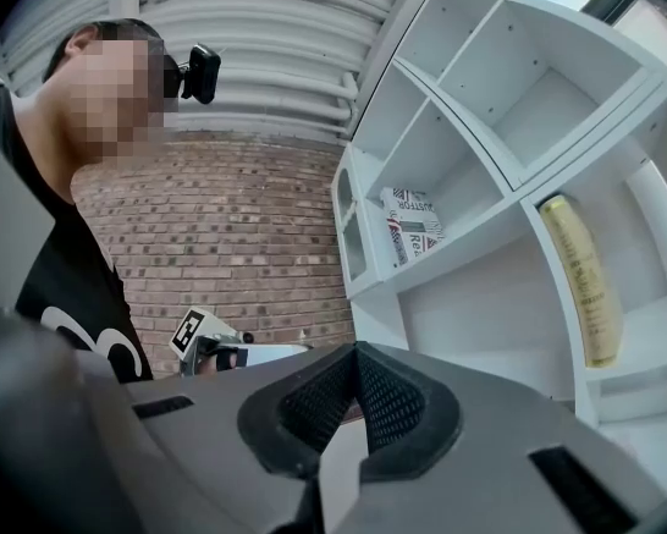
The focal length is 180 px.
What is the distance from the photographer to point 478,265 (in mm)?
497

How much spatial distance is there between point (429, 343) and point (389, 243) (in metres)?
0.506

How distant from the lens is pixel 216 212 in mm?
886

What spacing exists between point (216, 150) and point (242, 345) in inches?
53.89

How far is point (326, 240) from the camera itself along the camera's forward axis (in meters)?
1.015

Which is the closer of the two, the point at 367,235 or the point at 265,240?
the point at 367,235

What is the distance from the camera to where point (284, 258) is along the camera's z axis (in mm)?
912

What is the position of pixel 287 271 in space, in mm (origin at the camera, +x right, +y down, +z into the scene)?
(-222, 25, 895)

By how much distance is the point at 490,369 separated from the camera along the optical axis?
0.451 m

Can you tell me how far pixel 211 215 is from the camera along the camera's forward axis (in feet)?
2.863

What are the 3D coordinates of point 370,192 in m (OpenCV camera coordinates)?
(0.129, -0.263, 0.610)

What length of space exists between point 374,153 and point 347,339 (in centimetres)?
89.3

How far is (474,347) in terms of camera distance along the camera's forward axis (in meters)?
0.518

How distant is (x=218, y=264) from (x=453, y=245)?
921 millimetres

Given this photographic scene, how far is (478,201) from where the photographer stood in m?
0.428

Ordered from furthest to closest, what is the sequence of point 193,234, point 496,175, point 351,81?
point 351,81 → point 193,234 → point 496,175

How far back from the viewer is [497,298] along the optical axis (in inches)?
17.25

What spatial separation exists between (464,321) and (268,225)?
0.992 meters

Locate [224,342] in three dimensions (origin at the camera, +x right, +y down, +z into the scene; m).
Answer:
(-0.119, 0.082, 0.184)

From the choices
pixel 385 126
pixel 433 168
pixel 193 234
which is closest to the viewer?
pixel 433 168

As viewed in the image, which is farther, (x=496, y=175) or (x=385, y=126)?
(x=385, y=126)

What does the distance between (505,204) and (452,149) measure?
36.6cm

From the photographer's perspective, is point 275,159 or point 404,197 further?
point 275,159
